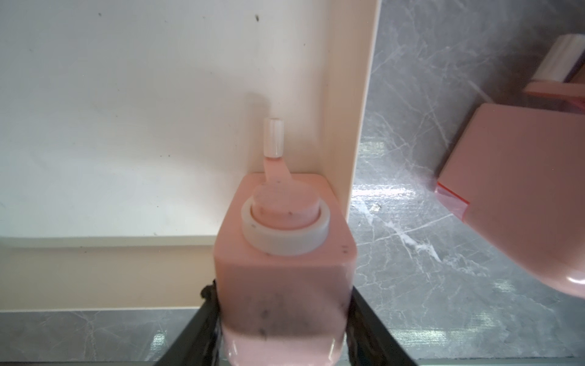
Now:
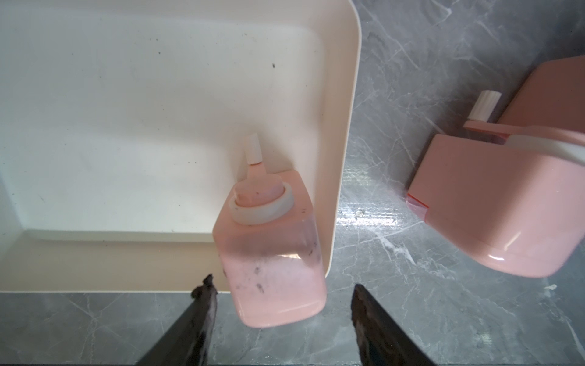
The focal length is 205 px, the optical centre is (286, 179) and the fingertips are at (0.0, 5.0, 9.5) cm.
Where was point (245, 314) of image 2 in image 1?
[238, 357]
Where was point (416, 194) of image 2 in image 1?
[451, 185]
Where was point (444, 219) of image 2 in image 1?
[493, 220]
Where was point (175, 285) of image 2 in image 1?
[167, 297]
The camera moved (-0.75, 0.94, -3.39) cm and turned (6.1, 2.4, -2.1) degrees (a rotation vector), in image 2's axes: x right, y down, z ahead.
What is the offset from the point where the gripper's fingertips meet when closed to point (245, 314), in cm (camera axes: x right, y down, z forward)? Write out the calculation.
In image 1: (238, 357)
Lens distortion: small
Without the rotation = (238, 357) rotated by (-6.1, -2.4, 2.1) degrees = (215, 400)
Parallax in y = 400 - 314 = 86 px
Pixels from centre = 400 - 179 = 221 px
Depth = (focal length * move down - pixels from centre * move ahead) / parallax = (205 * 0.94 - 221 * (-3.39)) / 86 = (192.7 - (-749.19)) / 86 = 941.89 / 86 = 11.0 cm
Right of the camera ~ -2.2 cm
Down from the camera ~ 6.8 cm
From the fingertips = (right, down, depth) - fingertips = (-2.2, 6.8, 11.0) - (0.0, 5.0, 9.5) = (-2.2, 1.8, 1.5) cm
If I closed now, would that point be between the fingertips? no
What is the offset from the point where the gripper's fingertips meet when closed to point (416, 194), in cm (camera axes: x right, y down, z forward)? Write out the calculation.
In image 1: (451, 185)
Lens distortion: small
Without the rotation = (451, 185) rotated by (-6.1, -2.4, 2.1) degrees = (438, 212)
Parallax in x = 438 - 416 = 22 px
Pixels from centre = 438 - 286 = 152 px
Depth = (focal length * move right - pixels from centre * move ahead) / parallax = (205 * (-0.75) - 152 * (-3.39)) / 22 = (-153.75 - (-515.28)) / 22 = 361.53 / 22 = 16.4 cm
Right of the camera = (x - centre x) * depth / focal length = (416 - 286) * 16.4 / 205 = 10.4 cm
Down from the camera = (y - centre y) * depth / focal length = (194 - 179) * 16.4 / 205 = 1.2 cm
From the fingertips = (right, down, depth) - fingertips = (10.4, 1.2, 16.4) - (0.0, 5.0, 9.5) = (10.4, -3.8, 6.9) cm
If I closed now, would that point be between the fingertips? no
